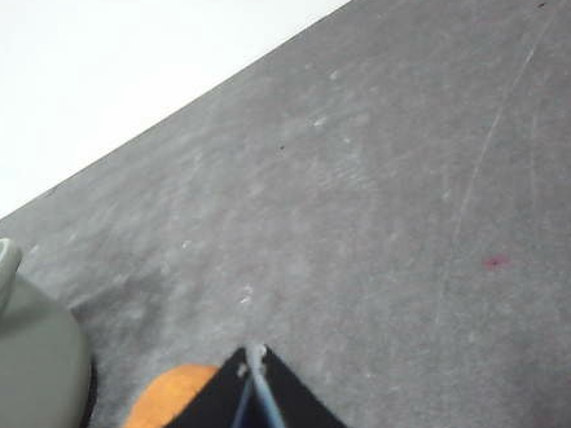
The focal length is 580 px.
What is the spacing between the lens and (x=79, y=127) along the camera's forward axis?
835mm

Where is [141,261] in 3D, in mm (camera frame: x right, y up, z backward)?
(-127, -42, -506)

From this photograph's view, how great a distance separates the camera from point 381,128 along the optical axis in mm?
442

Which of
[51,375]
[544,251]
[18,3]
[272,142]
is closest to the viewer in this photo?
[544,251]

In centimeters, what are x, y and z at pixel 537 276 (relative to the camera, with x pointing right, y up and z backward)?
(11.1, -2.8, -26.3)

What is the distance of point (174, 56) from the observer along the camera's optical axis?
77.2 centimetres

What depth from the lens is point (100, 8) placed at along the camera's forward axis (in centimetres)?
73.9

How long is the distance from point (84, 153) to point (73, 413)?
0.583 m

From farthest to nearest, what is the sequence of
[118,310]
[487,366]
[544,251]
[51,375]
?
[118,310]
[51,375]
[544,251]
[487,366]

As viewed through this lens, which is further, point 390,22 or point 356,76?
point 390,22

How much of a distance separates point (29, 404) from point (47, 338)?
4.7 centimetres

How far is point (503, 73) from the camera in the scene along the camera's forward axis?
40.6cm

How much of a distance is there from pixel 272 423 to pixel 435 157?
1.003 feet

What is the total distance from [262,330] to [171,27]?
1.733 ft

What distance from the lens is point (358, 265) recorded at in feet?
1.106

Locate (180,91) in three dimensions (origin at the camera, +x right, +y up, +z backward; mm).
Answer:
(-143, 167, -799)

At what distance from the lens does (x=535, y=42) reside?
1.352 feet

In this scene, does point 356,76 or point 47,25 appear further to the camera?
point 47,25

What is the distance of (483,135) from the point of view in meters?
0.365

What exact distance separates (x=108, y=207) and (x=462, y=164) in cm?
43.9

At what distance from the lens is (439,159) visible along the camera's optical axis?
0.371m

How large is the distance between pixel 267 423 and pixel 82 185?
2.484 feet

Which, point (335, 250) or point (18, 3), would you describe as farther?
point (18, 3)
